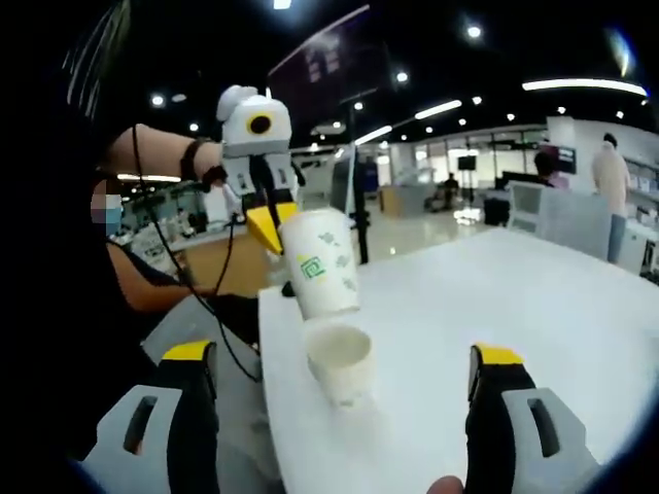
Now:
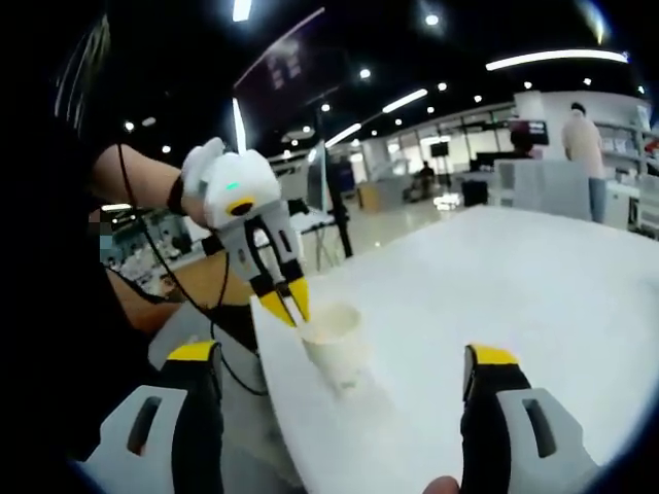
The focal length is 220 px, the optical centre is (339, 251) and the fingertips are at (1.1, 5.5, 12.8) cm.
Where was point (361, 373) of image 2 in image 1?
[361, 395]
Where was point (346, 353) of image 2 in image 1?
[348, 375]
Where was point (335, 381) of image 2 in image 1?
[333, 398]
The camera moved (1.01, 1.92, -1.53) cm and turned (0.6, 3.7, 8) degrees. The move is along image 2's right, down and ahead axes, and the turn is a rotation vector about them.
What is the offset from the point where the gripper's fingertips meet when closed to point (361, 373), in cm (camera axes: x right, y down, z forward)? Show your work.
In image 1: (361, 395)
Lens distortion: too large to triangulate
Depth ≈ 28.8 cm
Right of the camera ≈ 3.1 cm
Down from the camera ≈ 18.1 cm
From the fingertips = (right, down, depth) − fingertips = (3.1, 18.1, 28.8) − (1.1, 5.5, 12.8) = (2.0, 12.6, 16.0) cm
Between the fingers? no
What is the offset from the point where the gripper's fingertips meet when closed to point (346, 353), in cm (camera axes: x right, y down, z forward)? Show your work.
In image 1: (348, 375)
Lens distortion: too large to triangulate
Depth ≈ 21.5 cm
Right of the camera ≈ 0.7 cm
Down from the camera ≈ 10.9 cm
From the fingertips = (right, down, depth) − fingertips = (0.7, 10.9, 21.5) − (1.1, 5.5, 12.8) = (-0.4, 5.4, 8.7) cm
Between the fingers? no
